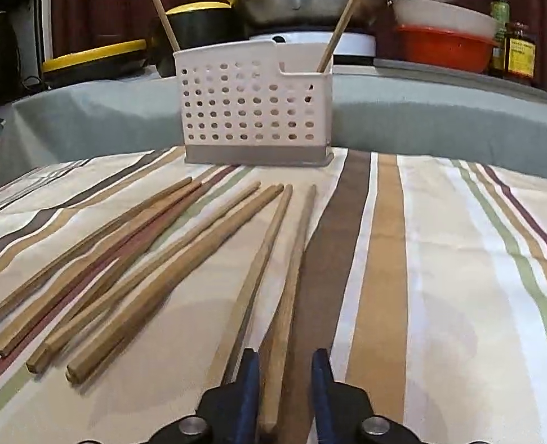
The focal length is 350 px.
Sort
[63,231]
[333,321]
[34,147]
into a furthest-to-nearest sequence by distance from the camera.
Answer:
[34,147]
[63,231]
[333,321]

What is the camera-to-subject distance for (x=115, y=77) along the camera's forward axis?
764mm

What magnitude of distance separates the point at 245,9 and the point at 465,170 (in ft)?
1.604

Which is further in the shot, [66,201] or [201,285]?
[66,201]

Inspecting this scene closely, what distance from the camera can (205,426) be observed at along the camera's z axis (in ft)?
0.232

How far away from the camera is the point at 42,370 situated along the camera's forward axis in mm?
126

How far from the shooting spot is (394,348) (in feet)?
0.440

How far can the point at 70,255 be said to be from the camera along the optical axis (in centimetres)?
22.1

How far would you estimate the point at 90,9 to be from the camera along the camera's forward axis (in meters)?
1.001

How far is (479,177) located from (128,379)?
1.297ft

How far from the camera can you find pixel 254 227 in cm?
24.9

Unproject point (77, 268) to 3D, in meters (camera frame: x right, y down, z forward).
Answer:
(-0.133, 0.027, 0.207)

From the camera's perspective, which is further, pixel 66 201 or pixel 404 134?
pixel 404 134

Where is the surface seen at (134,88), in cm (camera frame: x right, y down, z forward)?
(-28.4, -28.5, 64.2)

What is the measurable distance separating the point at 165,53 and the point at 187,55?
38.2 cm

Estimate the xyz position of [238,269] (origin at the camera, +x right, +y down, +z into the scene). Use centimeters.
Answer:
(-2.0, 2.7, 19.7)

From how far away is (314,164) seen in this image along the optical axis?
382mm

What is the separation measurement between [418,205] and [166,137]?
46.3 cm

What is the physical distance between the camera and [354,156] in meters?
0.420

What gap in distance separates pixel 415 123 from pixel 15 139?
3.007 feet

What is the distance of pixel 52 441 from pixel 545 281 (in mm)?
274

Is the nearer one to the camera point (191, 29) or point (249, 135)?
point (249, 135)

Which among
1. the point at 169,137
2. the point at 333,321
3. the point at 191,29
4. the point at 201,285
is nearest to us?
the point at 333,321
